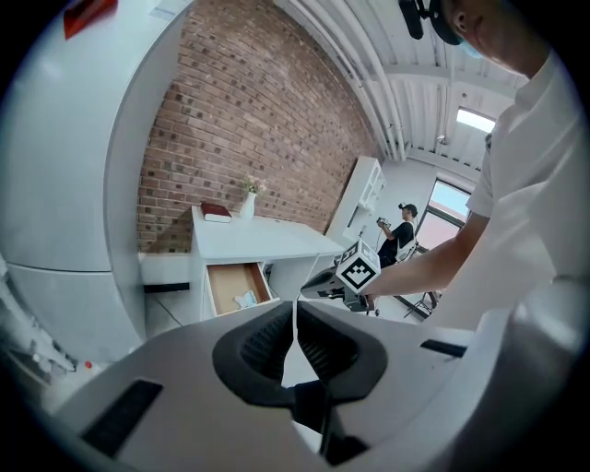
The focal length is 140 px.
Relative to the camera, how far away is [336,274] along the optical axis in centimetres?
27.8

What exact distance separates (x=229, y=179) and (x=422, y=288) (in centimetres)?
124.2

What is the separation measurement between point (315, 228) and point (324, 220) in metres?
0.19

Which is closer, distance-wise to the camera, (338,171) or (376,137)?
(338,171)

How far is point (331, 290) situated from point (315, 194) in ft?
5.29

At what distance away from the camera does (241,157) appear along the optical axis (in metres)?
0.97

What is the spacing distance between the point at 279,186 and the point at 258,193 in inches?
14.42

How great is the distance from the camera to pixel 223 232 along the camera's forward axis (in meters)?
0.72

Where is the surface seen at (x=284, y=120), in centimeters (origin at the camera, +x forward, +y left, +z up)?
(102.8, 12.1, 101.3)

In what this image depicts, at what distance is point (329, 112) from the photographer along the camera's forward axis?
1273 millimetres

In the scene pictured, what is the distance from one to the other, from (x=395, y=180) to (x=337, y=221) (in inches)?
78.45

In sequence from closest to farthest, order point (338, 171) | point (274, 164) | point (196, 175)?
point (196, 175) < point (274, 164) < point (338, 171)

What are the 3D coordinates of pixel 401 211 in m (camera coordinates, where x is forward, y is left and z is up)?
(2.646, -2.292, 0.502)

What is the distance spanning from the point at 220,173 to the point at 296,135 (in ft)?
2.62

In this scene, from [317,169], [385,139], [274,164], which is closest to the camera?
[274,164]

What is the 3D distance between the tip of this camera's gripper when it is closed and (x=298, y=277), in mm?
1301

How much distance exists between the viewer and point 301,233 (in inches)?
54.49

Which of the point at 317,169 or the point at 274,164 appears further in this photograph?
the point at 317,169

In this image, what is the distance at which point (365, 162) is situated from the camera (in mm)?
1889

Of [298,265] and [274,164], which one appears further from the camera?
[298,265]

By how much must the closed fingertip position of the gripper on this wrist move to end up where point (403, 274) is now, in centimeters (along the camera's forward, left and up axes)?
(14.0, -21.7, -3.3)

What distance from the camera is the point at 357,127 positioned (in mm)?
1689

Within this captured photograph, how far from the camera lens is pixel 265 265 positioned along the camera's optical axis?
5.153 feet

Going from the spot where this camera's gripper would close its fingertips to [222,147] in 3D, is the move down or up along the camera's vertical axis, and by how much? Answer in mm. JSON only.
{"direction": "up", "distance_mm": 687}

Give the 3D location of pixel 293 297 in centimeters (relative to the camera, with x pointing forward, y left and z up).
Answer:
(137.7, 4.5, -66.2)

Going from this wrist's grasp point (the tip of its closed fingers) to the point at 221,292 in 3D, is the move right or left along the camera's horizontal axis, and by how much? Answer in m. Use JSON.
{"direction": "left", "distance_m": 0.412}

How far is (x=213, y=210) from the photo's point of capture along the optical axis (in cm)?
82.1
